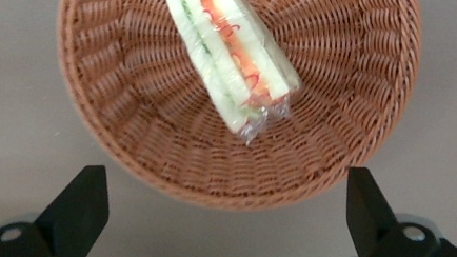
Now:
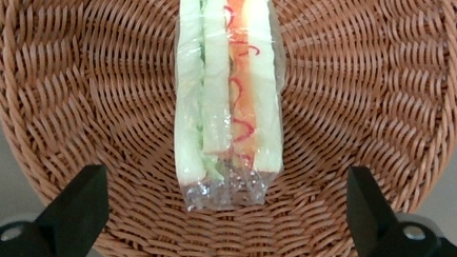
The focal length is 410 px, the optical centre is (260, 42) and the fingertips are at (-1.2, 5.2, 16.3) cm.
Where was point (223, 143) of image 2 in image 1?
[244, 95]
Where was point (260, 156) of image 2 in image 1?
[272, 89]
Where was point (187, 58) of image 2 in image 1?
[198, 58]
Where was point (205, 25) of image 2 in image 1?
[198, 30]
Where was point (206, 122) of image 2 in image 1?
[229, 88]
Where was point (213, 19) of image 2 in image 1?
[200, 24]
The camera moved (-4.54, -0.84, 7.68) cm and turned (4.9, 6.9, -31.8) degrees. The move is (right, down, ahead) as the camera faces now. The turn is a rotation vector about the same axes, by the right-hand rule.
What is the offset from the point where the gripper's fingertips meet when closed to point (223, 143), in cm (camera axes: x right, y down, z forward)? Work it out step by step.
In image 1: (244, 95)
Lens distortion: small
Corrected for the turn = (244, 95) rotated by (-4.9, -6.9, 31.8) degrees = (160, 100)
Disparity in x = 160 - 223 = -63 px
Pixels from centre = 160 - 260 = -100 px
Depth = (focal length * move right - pixels from centre * move ahead) / disparity = (410 * (-4.54) - (-100) * 7.68) / (-63) = (-1861.4 - (-768)) / (-63) = -1093.4 / (-63) = 17.4 cm
Right of the camera = (x - centre x) * depth / focal length = (223 - 260) * 17.4 / 410 = -1.6 cm
Down from the camera = (y - centre y) * depth / focal length = (143 - 42) * 17.4 / 410 = 4.3 cm
Offset = (right, down, depth) - fingertips = (-1.6, 4.3, 17.4) - (-1.2, 5.2, 16.3) = (-0.4, -0.9, 1.1) cm
Between the fingers? maybe
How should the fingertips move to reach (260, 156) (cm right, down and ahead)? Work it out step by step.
In image 1: (272, 89)
Lens distortion: small
Corrected for the turn = (272, 89) rotated by (-4.9, -6.9, 31.8) degrees = (188, 109)
Disparity in x = 188 - 260 = -72 px
Pixels from centre = 188 - 260 = -72 px
Depth = (focal length * move right - pixels from centre * move ahead) / disparity = (410 * (-4.54) - (-72) * 7.68) / (-72) = (-1861.4 - (-552.96)) / (-72) = -1308.44 / (-72) = 18.2 cm
Right of the camera = (x - centre x) * depth / focal length = (260 - 260) * 18.2 / 410 = 0.0 cm
Down from the camera = (y - centre y) * depth / focal length = (156 - 42) * 18.2 / 410 = 5.1 cm
Offset = (right, down, depth) - fingertips = (0.0, 5.1, 18.2) - (-1.2, 5.2, 16.3) = (1.2, -0.1, 1.9) cm
Between the fingers? no
